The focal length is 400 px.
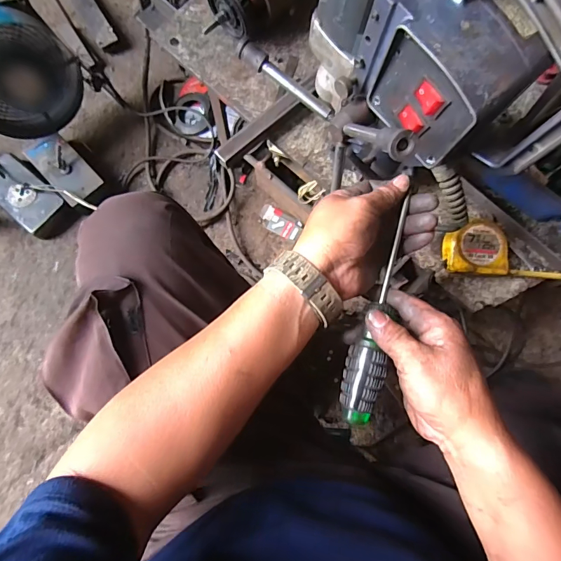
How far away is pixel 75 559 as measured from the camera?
0.721 ft

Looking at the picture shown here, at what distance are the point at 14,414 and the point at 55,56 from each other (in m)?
0.673

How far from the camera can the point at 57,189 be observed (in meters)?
0.789

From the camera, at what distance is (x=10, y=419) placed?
751mm

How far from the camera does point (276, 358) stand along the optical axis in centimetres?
31.6

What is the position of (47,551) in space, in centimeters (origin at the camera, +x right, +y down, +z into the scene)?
(-12.9, 15.1, 22.0)

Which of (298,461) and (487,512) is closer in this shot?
(487,512)

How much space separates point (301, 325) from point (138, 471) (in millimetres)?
157

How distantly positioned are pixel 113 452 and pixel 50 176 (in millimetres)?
699

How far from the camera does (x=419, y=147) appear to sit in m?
0.373

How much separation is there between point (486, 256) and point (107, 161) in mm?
742

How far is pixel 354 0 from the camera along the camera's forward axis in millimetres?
345

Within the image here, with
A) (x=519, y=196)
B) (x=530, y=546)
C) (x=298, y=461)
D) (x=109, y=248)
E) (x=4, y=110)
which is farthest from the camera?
(x=4, y=110)

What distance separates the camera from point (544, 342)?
0.814 metres

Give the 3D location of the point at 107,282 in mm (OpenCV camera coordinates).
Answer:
(-150, 2, 347)

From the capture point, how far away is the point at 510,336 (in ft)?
2.622

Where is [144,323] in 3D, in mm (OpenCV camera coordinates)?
(-121, 38, 355)

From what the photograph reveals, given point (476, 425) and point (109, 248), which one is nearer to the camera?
point (476, 425)

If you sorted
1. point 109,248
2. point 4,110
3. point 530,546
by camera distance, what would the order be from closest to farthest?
point 530,546
point 109,248
point 4,110

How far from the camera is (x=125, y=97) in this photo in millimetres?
883

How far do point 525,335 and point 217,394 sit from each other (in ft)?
2.508

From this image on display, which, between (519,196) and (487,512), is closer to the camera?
(487,512)

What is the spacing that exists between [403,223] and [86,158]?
705mm
